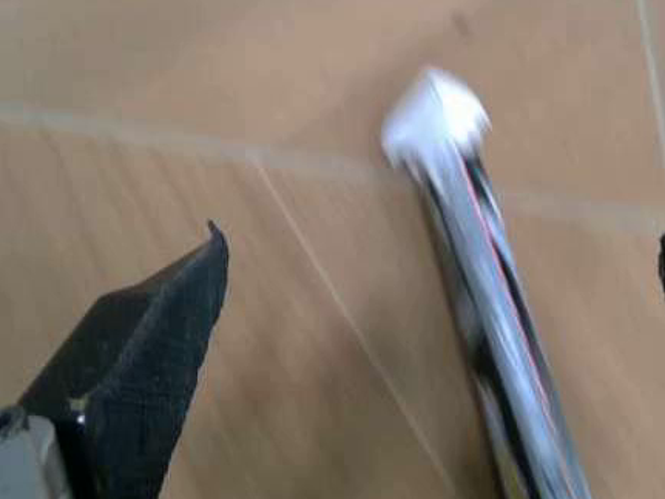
> Who's farther from the camera here, point (204, 20) or point (216, 209)? Answer in JSON.
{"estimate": "point (204, 20)"}
> Which has more distance from the camera: point (50, 334) or point (269, 13)? Answer in JSON.
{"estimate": "point (269, 13)"}
> is point (56, 416) closer than 2 inches to the camera
Answer in JSON.
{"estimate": false}
> How much distance separates the camera from point (243, 130) (inches)? Answer in JSON.
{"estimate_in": 10.4}
> How far is point (144, 150) from where the picture was taken (inches)? Answer in JSON.
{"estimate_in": 10.3}
